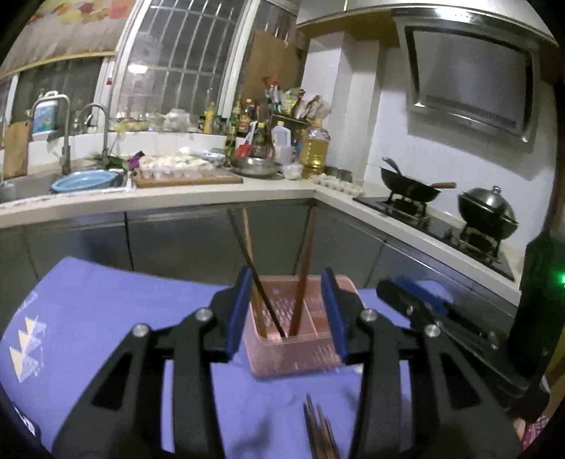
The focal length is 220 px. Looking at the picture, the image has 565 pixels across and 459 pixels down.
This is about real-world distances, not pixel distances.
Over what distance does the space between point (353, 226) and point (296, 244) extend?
11.95 inches

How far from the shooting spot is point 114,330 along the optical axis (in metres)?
0.233

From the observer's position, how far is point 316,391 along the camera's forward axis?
0.242 m

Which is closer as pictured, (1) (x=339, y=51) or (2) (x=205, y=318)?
(2) (x=205, y=318)

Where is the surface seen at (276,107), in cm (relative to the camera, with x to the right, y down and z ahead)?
(-4.8, -64.9, 108.5)

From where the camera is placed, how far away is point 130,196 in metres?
0.477

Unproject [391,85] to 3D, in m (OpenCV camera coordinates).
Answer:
(0.672, -0.883, 1.061)

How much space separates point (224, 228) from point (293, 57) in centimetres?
134.6

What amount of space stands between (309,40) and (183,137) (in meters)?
1.156

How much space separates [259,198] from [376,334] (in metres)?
0.732

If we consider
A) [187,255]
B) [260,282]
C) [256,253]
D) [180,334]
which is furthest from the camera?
[256,253]

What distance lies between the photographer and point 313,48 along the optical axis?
1154 millimetres

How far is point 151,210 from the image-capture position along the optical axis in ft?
1.757

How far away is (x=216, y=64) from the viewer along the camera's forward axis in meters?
1.076

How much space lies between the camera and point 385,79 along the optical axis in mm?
1078

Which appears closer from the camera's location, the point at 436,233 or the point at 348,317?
the point at 348,317

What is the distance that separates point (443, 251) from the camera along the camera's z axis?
1.857ft
